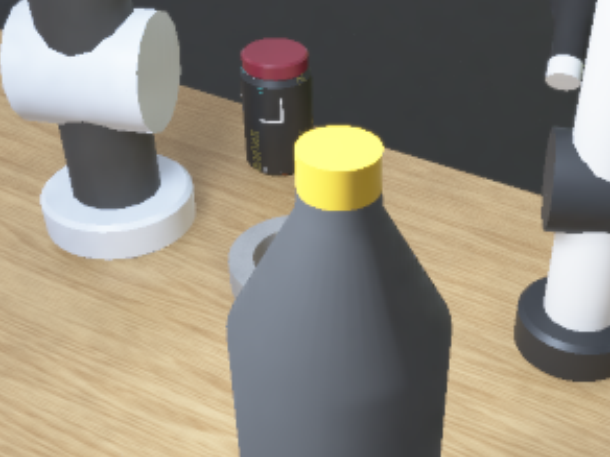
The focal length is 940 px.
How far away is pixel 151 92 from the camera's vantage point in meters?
0.731

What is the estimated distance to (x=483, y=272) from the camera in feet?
2.504

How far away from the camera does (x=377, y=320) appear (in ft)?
1.086

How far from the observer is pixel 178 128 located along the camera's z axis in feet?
3.165

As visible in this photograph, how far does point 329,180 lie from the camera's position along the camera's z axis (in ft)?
1.029

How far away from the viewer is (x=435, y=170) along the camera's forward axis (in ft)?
2.930

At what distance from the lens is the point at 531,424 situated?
0.625 metres
